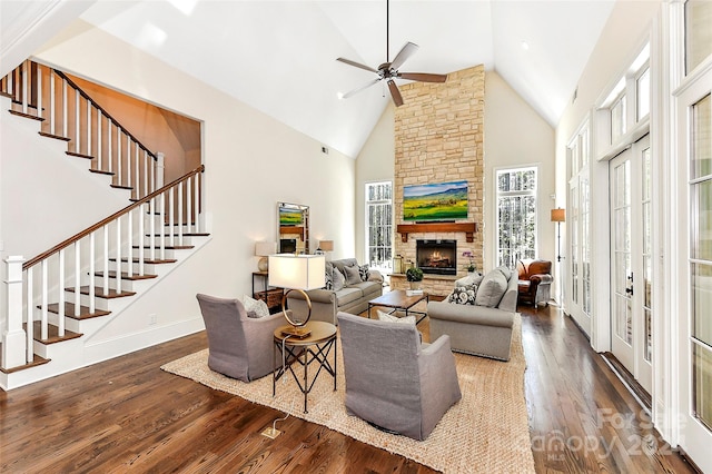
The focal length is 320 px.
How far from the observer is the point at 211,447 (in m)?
2.09

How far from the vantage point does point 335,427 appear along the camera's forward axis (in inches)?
89.4

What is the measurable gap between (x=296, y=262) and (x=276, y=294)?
3.22m

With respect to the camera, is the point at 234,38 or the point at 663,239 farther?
the point at 234,38

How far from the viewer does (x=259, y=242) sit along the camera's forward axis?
18.6 ft

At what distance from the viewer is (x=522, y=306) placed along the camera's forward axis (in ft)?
19.6

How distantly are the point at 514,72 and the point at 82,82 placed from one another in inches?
294

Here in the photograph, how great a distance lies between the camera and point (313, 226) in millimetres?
7250

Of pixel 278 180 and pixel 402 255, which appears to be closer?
pixel 278 180

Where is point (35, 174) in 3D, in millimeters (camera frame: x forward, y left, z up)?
(3754, 3763, 737)

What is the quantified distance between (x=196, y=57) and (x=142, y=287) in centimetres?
320

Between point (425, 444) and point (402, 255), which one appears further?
point (402, 255)

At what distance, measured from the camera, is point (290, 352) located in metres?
2.90

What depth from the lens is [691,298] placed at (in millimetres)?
1914

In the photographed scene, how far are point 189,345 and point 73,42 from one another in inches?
143

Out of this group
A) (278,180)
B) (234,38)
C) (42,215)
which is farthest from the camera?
(278,180)

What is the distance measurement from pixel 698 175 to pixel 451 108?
19.3ft

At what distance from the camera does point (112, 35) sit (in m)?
3.76

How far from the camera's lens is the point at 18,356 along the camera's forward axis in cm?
293

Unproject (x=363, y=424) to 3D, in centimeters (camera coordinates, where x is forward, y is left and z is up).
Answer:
(229, -5, -134)

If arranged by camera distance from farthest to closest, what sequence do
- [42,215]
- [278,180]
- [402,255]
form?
[402,255] > [278,180] > [42,215]

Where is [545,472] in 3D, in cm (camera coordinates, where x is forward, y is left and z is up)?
(184, -109, -135)

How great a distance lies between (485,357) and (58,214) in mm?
5418
